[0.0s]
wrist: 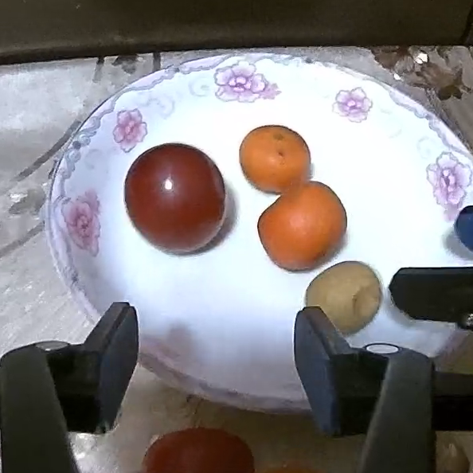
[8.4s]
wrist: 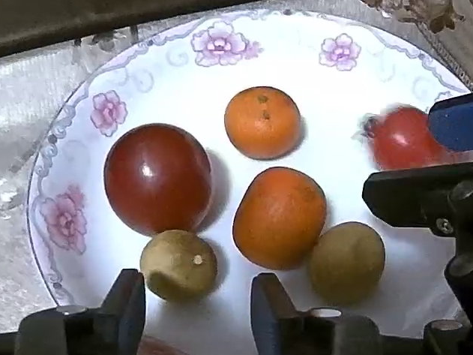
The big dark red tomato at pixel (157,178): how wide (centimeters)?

3.9 cm

